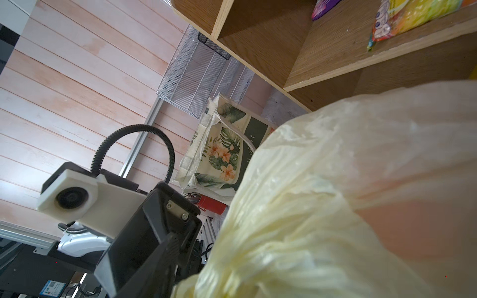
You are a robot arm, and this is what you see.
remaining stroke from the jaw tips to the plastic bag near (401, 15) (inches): 3.9
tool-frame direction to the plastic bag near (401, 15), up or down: up
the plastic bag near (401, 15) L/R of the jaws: right
